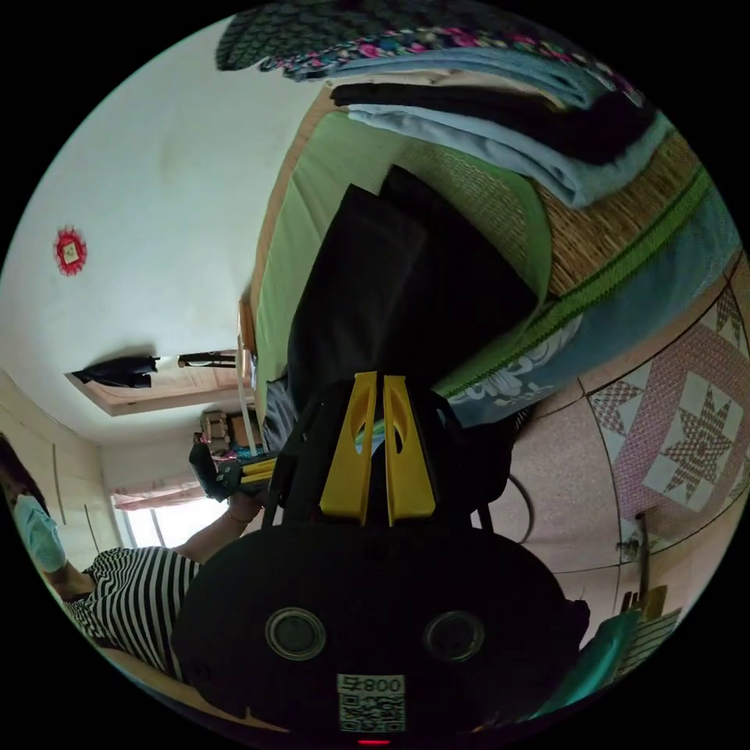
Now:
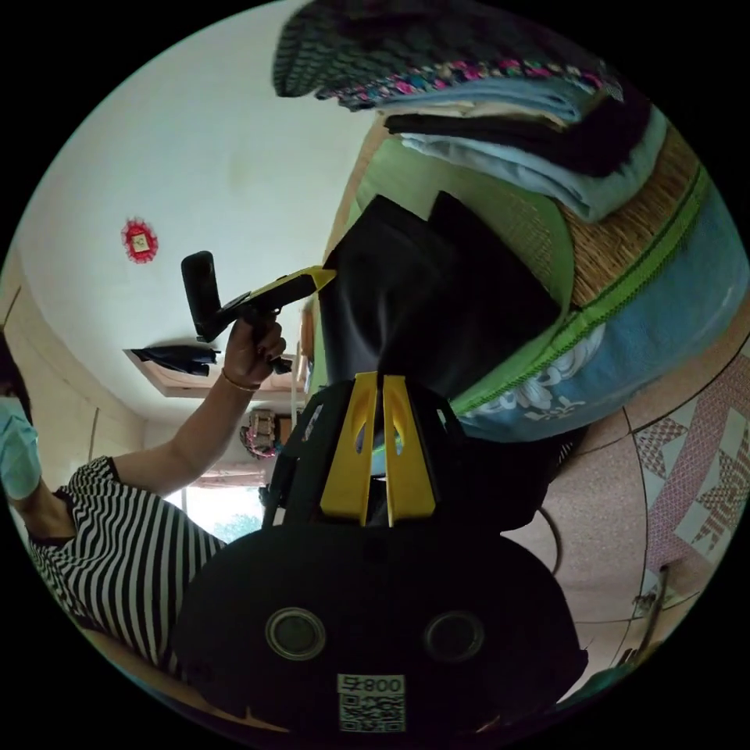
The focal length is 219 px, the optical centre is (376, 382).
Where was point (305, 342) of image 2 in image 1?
[245, 335]
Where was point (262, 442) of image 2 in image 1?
[218, 446]
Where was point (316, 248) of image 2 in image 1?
[250, 234]
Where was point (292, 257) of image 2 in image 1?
[225, 248]
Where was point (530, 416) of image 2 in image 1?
[498, 402]
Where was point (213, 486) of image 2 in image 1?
[179, 501]
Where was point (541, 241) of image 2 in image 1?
[513, 223]
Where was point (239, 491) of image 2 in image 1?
[205, 500]
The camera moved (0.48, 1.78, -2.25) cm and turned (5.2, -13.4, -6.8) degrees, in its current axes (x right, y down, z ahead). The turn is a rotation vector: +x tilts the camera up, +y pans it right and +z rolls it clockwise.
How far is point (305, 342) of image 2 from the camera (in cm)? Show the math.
Match in image 1: (245, 335)
Lens distortion: too large to triangulate
Depth by eye ~ 111.4 cm
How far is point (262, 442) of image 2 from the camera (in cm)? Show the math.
Match in image 1: (218, 446)
Lens distortion: too large to triangulate
Depth by eye ~ 248.0 cm
